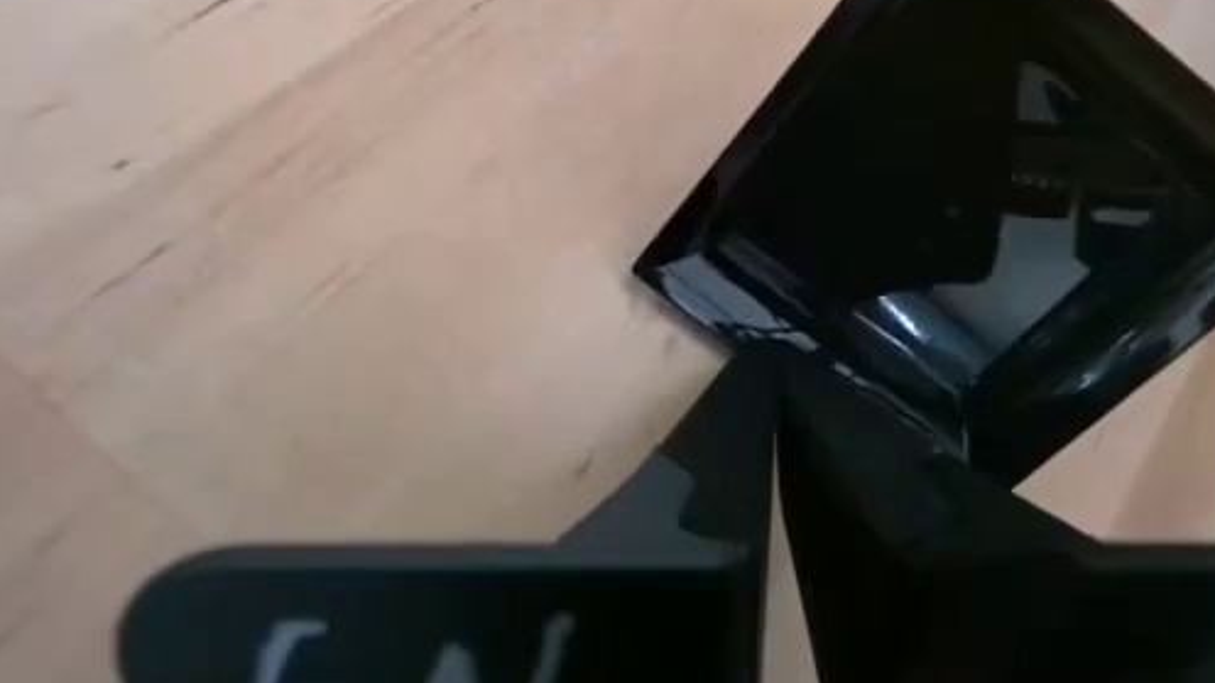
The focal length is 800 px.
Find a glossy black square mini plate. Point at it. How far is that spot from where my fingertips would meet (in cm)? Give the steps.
Where the fingertips would meet: at (777, 394), depth ≈ 11.0 cm
Glossy black square mini plate: at (995, 209), depth ≈ 9.2 cm
Forward = object depth - fingertip depth = 9.2 - 11.0 = -1.8 cm
Right of the fingertips ≈ 2.4 cm
Down from the fingertips ≈ -2.4 cm
Straight-line distance = √(forward² + right² + down²) = √((-1.8)² + 2.4² + (-2.4)²) = 3.8 cm
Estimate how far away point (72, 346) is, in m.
0.09
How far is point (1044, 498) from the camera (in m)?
0.12
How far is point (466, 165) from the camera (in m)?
0.11
